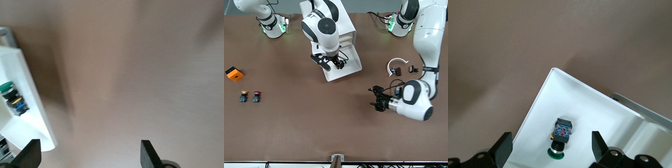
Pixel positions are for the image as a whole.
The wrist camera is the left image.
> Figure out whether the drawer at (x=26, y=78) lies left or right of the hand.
left
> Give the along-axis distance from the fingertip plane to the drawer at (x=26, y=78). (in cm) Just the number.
17.9
